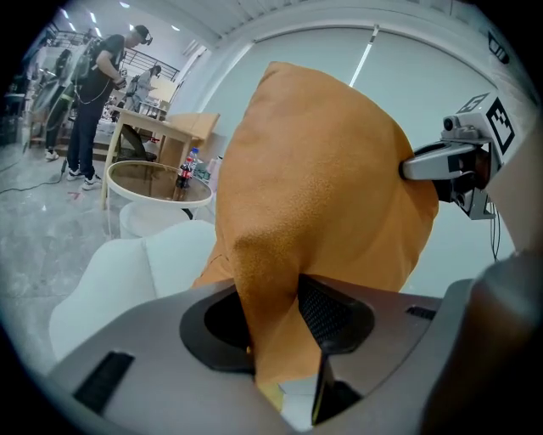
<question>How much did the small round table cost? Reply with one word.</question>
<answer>Unknown</answer>
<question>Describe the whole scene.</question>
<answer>A large orange-brown item that looks like a cushion is held by the gripper at the bottom of the view, with another gripper touching it on the right. Behind it are a white seat, a small round table with a bottle of dark drink, and some wooden furniture. On the left, people are standing in a bright room with a shiny grey floor.</answer>
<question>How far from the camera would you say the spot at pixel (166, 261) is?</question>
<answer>26.7 centimetres.</answer>
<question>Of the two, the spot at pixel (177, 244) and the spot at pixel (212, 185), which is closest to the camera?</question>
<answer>The spot at pixel (177, 244).</answer>
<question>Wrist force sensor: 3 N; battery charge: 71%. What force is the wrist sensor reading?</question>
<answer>The wrist force sensor reads 3 N.</answer>
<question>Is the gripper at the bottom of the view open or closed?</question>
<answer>It is closed on part of the orange-brown item.</answer>
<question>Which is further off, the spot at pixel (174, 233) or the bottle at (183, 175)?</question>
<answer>The bottle at (183, 175).</answer>
